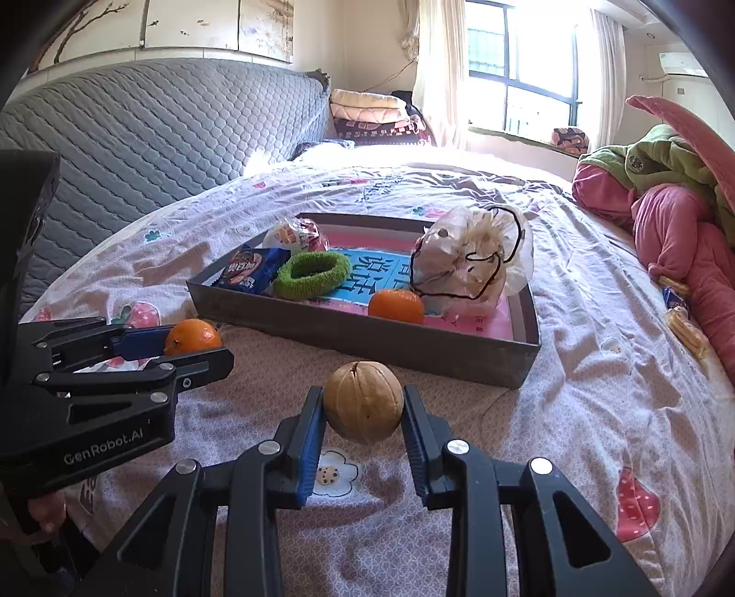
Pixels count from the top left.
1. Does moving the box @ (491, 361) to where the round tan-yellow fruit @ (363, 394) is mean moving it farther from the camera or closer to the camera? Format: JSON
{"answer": "closer"}
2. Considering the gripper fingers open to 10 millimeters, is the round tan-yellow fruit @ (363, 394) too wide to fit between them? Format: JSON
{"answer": true}
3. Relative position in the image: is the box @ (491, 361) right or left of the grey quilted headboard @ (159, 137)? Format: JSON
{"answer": "right"}
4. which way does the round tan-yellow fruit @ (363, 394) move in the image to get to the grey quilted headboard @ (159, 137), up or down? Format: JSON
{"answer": "up"}
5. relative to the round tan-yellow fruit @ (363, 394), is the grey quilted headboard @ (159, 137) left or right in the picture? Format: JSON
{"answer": "left"}
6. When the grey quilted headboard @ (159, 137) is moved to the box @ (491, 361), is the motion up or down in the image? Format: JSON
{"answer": "down"}
